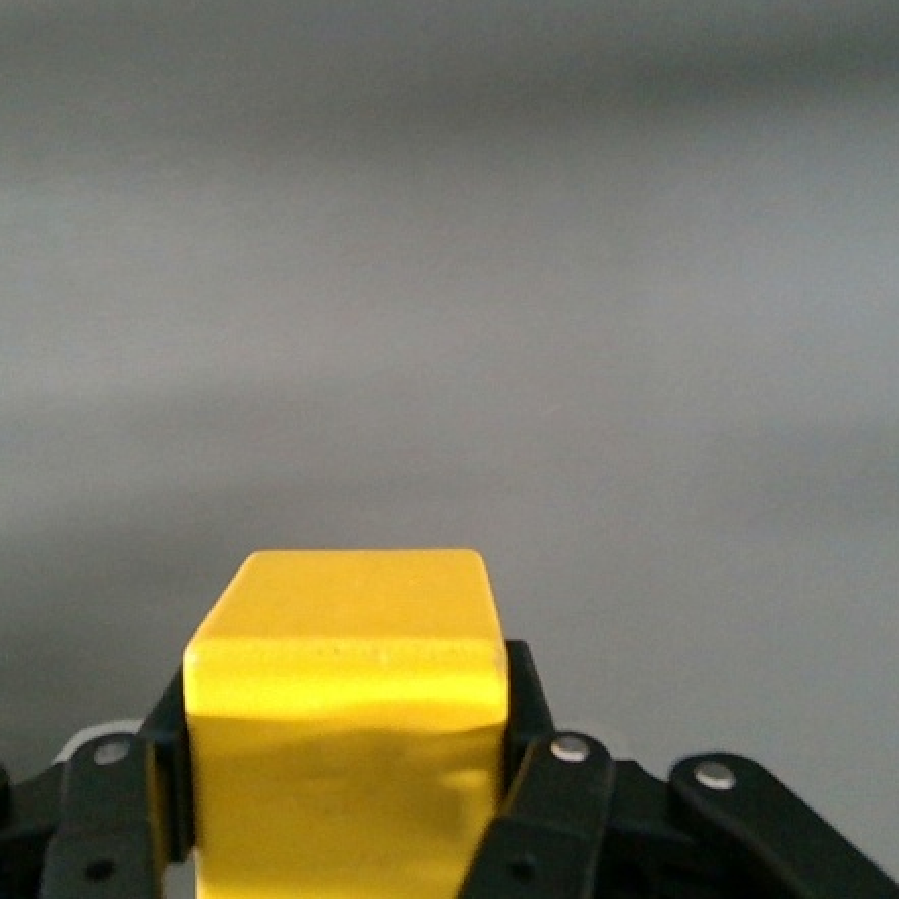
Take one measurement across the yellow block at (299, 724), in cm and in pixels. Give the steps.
Actual span ≈ 4.8 cm
Opposite edges: (188, 724), (507, 724)
Apparent span = 507 - 188 = 319 px
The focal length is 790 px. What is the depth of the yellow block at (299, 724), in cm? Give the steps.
Depth = focal length · actual span / apparent span = 790 · 4.8 / 319 = 11.9 cm
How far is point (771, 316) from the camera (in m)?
0.407
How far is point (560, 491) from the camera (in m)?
0.441
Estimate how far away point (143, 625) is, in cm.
48.9
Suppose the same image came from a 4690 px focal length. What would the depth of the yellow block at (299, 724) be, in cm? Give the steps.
Depth = focal length · actual span / apparent span = 4690 · 4.8 / 319 = 70.6 cm
